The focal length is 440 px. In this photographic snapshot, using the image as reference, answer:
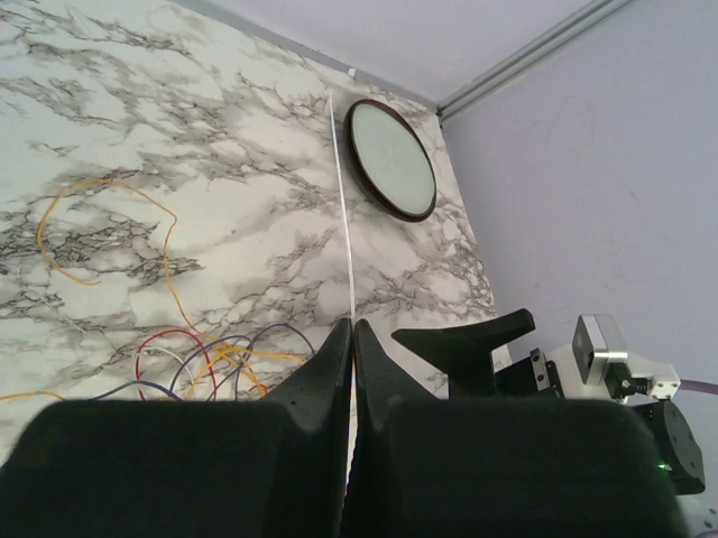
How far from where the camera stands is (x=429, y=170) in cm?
73.2

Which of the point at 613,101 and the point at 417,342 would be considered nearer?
the point at 417,342

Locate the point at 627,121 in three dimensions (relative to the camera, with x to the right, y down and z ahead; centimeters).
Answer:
(44.9, -24.9, 72.6)

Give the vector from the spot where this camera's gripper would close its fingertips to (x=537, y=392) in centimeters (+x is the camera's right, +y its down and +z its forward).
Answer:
(14.9, 8.0, 19.9)

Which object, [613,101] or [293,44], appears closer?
[293,44]

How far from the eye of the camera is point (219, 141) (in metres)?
0.482

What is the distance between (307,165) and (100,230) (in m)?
0.274

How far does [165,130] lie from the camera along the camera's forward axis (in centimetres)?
43.9

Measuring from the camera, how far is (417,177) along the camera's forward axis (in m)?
0.707

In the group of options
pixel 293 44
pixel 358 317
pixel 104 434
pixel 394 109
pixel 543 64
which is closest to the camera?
pixel 104 434

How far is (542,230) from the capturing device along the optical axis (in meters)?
0.824

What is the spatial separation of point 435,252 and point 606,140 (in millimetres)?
357

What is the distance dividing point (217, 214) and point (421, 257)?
0.343 meters

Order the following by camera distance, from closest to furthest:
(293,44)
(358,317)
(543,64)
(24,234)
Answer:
(24,234) < (358,317) < (293,44) < (543,64)

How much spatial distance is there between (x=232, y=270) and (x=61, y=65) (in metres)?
0.235

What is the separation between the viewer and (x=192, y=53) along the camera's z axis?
0.493 meters

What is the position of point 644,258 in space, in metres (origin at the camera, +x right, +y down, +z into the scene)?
(0.469, -0.020, 0.714)

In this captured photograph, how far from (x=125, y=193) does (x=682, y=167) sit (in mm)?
774

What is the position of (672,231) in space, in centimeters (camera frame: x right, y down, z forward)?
(49.7, -6.2, 68.8)

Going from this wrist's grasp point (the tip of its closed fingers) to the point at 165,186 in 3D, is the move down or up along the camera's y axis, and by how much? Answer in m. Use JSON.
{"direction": "up", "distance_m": 0.099}

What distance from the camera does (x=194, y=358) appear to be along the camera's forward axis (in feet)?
1.282

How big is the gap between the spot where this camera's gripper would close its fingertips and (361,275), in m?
0.430

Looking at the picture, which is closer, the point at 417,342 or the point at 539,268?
the point at 417,342

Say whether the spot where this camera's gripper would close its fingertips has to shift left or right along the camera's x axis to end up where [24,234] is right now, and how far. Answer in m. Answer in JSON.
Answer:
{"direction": "left", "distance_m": 0.246}

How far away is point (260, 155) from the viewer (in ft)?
1.704

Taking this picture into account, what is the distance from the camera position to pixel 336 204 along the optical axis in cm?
58.6

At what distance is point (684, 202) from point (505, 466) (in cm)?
82.3
